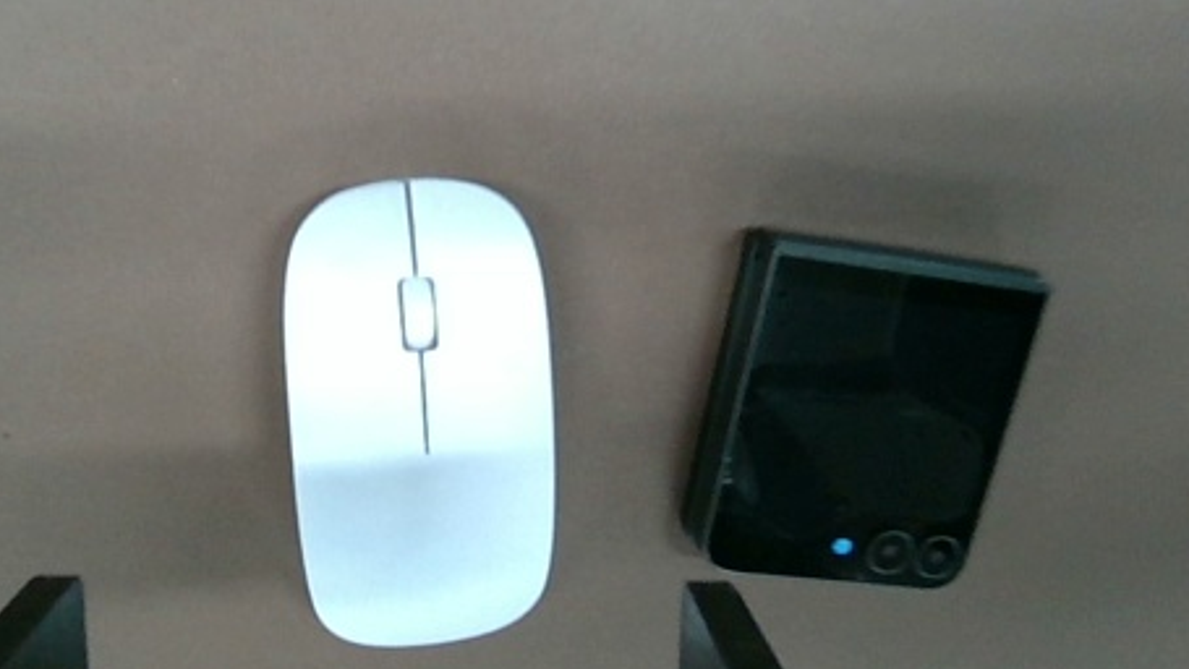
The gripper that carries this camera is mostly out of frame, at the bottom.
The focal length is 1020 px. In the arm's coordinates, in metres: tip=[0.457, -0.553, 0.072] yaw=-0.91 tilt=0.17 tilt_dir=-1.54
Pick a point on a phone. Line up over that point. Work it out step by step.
Phone: pixel (871, 411)
Going straight down, the gripper lands at: (365, 511)
Offset right in the picture: about 0.118 m
Offset up in the picture: about 0.011 m
Picture right, in the arm's axes = (cos(yaw), sin(yaw)) = (cos(-0.91), sin(-0.91)) = (0.614, -0.790)
Picture up, in the arm's axes = (-sin(yaw), cos(yaw)) = (0.790, 0.614)
Move = offset right * picture right + offset up * picture up = 0.118 * (0.614, -0.790) + 0.011 * (0.790, 0.614) = (0.081, -0.086) m
Goal = tip + move = (0.457, -0.553) + (0.081, -0.086) = (0.538, -0.639) m
Distance to move = sqrt(0.081^2 + (-0.086)^2) = 0.118 m
Lined up before moving (within 0.02 m)? 0.118 >= 0.02, so no
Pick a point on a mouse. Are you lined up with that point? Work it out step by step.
Mouse: pixel (419, 416)
Going straight down, the gripper lands at: (365, 511)
Offset right in the picture: about 0.012 m
Offset up in the picture: about 0.021 m
Picture right, in the arm's axes = (cos(yaw), sin(yaw)) = (cos(-0.91), sin(-0.91)) = (0.614, -0.790)
Picture up, in the arm's axes = (-sin(yaw), cos(yaw)) = (0.790, 0.614)
Move = offset right * picture right + offset up * picture up = 0.012 * (0.614, -0.790) + 0.021 * (0.790, 0.614) = (0.024, 0.003) m
Goal = tip + move = (0.457, -0.553) + (0.024, 0.003) = (0.481, -0.550) m
Distance to move = sqrt(0.024^2 + 0.003^2) = 0.024 m
Lined up (within 0.02 m)? 0.024 >= 0.02, so no
